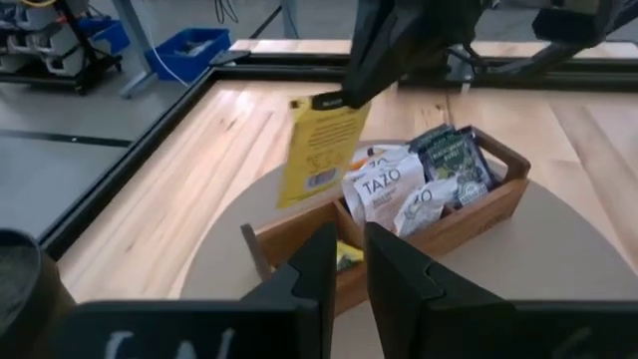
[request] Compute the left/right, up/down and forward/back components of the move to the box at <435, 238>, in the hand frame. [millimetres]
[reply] 79mm to the right, 74mm down, 128mm forward.
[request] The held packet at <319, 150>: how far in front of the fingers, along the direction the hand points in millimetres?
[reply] Roughly 88mm.
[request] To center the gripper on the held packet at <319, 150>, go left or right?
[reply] Left.
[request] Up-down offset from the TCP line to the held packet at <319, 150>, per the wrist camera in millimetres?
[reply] 8mm up.
